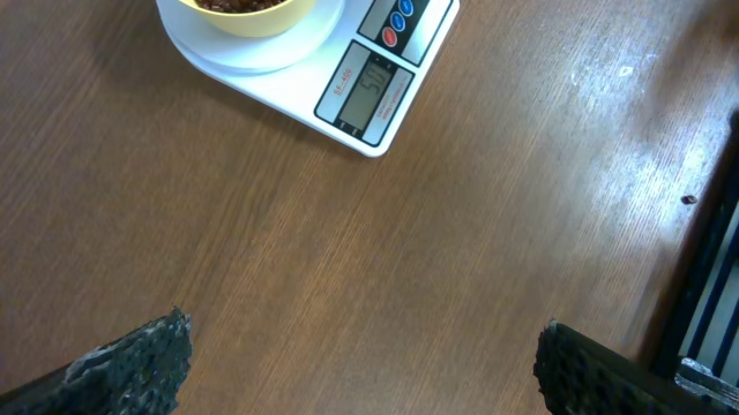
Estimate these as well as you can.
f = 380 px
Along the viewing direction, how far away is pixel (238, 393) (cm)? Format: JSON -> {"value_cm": 28.0}
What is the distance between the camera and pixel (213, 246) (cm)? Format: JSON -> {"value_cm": 29.1}
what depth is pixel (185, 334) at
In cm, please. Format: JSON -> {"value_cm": 9.5}
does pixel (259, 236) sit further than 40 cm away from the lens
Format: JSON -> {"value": false}
